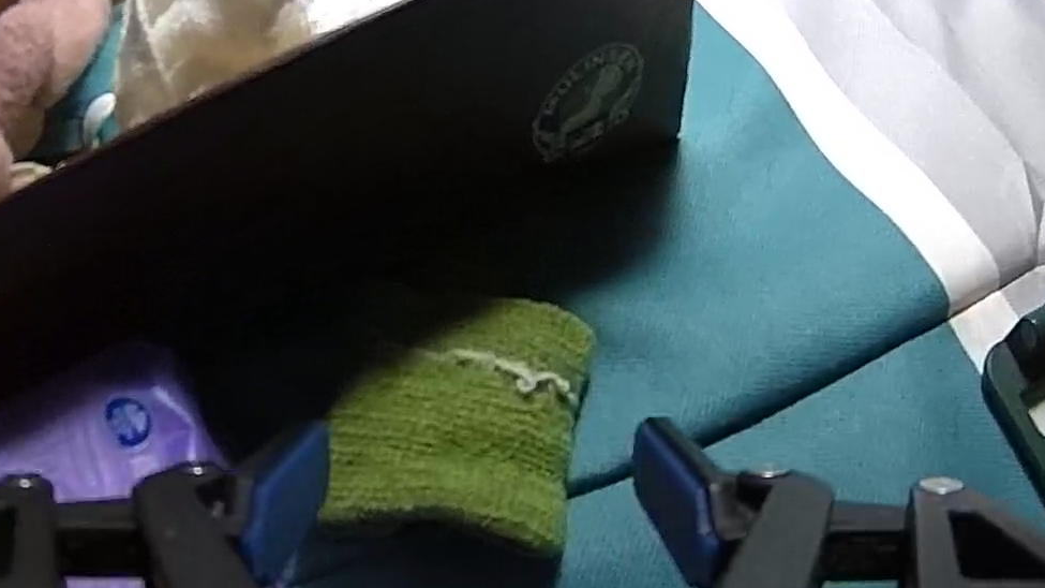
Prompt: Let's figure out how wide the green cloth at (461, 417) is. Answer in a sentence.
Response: The width of the green cloth at (461, 417) is 62 mm.

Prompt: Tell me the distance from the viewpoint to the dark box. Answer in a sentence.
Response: From where the picture was taken, the dark box is about 213 mm away.

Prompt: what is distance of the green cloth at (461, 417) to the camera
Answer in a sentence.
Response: As far as I can tell, the green cloth at (461, 417) is 195 mm from the camera.

